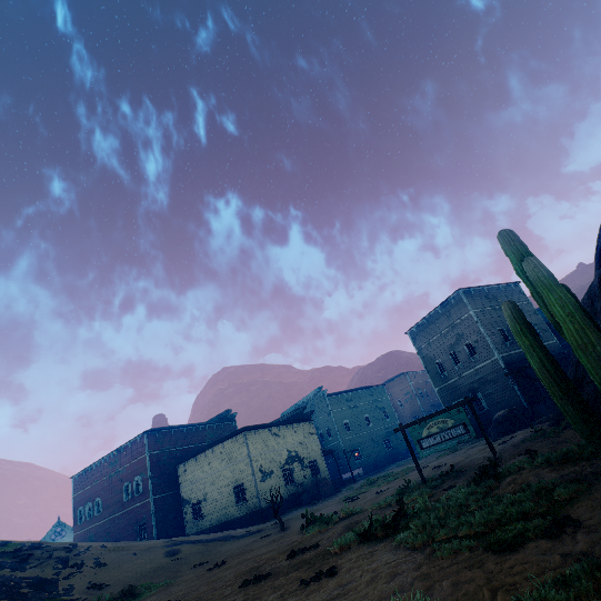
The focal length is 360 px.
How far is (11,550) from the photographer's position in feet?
62.7

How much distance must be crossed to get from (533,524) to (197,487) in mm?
35379

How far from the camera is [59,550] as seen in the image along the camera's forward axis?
19.8 m

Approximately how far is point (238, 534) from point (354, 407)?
115ft

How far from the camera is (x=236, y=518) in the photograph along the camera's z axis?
3058 centimetres

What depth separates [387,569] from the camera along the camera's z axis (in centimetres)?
551

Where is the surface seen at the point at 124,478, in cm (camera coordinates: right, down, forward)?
(-1790, 1827, 3826)

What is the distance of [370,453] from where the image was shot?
50.3 m

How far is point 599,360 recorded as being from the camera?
15.0 feet

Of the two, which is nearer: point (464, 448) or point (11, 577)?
point (11, 577)

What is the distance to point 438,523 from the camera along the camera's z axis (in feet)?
21.2

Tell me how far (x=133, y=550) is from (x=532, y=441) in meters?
20.5

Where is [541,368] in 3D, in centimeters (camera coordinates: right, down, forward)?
(387, 109, 552)

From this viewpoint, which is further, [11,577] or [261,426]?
[261,426]

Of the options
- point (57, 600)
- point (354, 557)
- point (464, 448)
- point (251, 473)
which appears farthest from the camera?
point (251, 473)

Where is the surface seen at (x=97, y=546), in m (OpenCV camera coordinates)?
(-11.21, 13.63, 20.88)

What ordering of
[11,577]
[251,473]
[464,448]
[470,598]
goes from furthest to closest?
[251,473] → [464,448] → [11,577] → [470,598]

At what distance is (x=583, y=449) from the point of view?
23.7ft

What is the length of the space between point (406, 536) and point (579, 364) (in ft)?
29.9

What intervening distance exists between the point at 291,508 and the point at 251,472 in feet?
16.7

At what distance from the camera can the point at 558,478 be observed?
20.3 feet

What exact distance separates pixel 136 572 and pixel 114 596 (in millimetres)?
4374

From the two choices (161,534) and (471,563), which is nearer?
(471,563)
